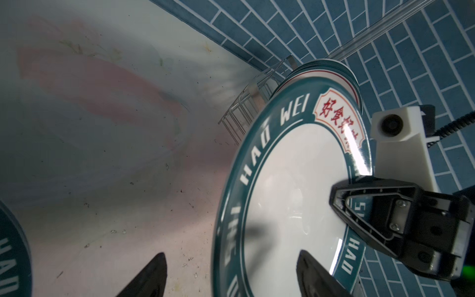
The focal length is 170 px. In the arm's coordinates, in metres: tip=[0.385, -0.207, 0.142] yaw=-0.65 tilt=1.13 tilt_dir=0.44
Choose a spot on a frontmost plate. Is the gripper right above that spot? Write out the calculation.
Frontmost plate: pixel (304, 151)
Going straight down, the gripper lands at: (142, 257)
Error right in the image ≈ 0.041 m
Error up in the image ≈ 0.066 m
Image right, in the arm's axes = (cos(yaw), sin(yaw)) = (cos(-0.65), sin(-0.65)) = (0.796, -0.605)
Image up, in the arm's axes = (-sin(yaw), cos(yaw)) = (0.605, 0.796)
Move = error right * image right + error up * image up = 0.041 * (0.796, -0.605) + 0.066 * (0.605, 0.796) = (0.073, 0.028) m
New position = tip + move = (0.385, -0.207) + (0.073, 0.028) = (0.458, -0.179) m
Length of the move = sqrt(0.073^2 + 0.028^2) = 0.078 m
Lined up (within 0.02 m)? 0.078 >= 0.02, so no
